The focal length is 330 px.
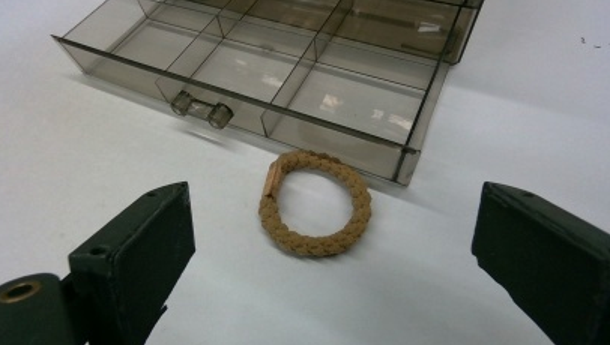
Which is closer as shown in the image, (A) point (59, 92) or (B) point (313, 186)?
(B) point (313, 186)

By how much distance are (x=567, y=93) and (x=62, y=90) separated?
1.032 feet

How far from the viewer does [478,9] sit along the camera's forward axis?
0.567ft

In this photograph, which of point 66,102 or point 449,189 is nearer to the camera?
point 449,189

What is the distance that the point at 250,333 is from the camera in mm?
130

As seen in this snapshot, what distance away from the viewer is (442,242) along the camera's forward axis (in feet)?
0.475

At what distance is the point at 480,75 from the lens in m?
0.197

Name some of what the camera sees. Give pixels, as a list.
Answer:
- braided tan ring [313, 201]
- small clear handle [203, 108]

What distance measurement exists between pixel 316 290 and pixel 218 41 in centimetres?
18.4

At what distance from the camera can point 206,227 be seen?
15.7 centimetres

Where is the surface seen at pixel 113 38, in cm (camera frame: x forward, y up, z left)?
(23.9, 10.0, 14.2)

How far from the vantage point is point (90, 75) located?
22.4 centimetres

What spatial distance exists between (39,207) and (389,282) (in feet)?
0.591

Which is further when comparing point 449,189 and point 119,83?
point 119,83

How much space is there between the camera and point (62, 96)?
214mm

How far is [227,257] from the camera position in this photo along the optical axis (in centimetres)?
14.8

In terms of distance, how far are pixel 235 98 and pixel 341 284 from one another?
0.101 meters

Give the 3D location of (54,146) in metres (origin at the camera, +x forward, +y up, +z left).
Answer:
(0.192, 0.016, 0.149)
